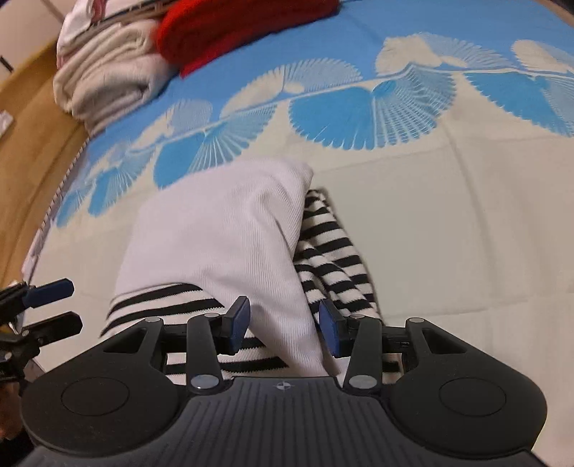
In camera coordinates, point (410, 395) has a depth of 0.049 m.
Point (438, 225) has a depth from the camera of 0.212 m.
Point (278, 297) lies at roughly 0.154 m from the camera.
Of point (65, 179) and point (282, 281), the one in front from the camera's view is point (282, 281).
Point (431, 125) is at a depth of 0.262 m.
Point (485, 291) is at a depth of 0.168 m.
